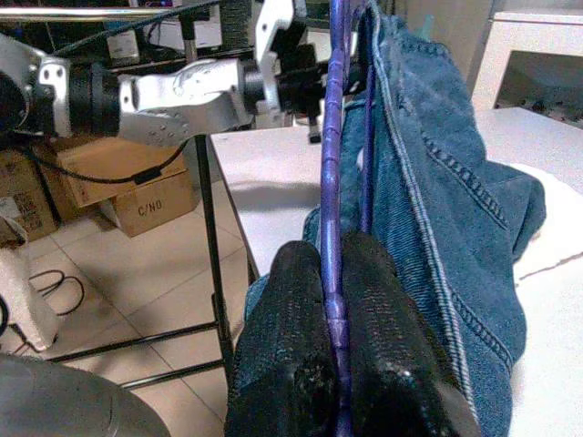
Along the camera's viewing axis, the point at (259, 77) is 13.0 inches out.
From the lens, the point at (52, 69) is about 11.8 inches away.
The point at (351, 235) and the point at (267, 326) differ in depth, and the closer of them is the point at (267, 326).
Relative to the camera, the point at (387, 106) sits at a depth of 5.3 inches.
